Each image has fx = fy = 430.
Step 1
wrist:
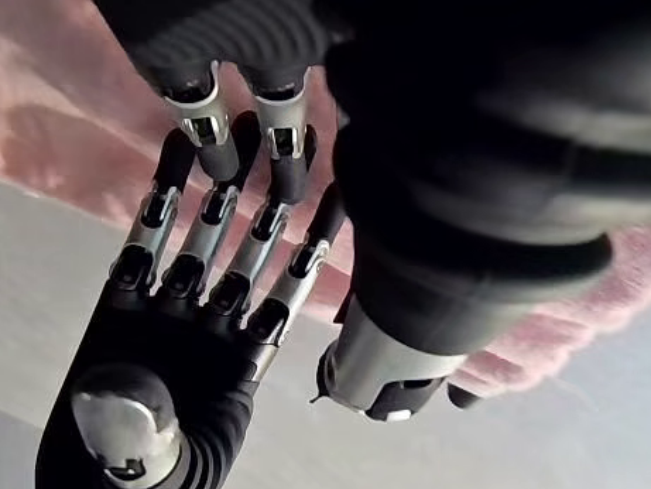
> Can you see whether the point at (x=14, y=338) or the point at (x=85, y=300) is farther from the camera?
point at (x=14, y=338)
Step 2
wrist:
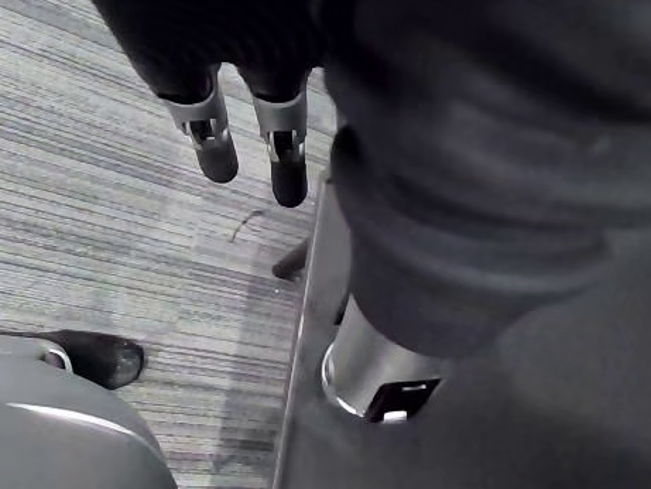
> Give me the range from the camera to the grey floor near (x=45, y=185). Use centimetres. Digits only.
54.6
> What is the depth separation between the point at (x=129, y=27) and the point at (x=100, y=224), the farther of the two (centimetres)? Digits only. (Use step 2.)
48.4
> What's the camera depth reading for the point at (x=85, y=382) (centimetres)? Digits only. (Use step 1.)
10.9
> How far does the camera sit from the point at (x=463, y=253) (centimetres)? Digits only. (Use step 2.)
7.5
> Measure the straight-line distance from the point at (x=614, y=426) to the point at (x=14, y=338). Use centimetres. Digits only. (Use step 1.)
67.2
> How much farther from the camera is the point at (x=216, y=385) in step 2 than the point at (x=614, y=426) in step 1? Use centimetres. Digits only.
22.8
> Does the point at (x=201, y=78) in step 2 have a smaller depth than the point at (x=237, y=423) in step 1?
yep
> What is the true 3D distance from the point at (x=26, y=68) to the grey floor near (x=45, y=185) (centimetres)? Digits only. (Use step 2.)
15.2
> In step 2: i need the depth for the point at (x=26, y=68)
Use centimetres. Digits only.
55.8
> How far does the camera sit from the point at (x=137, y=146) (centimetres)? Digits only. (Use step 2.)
59.8
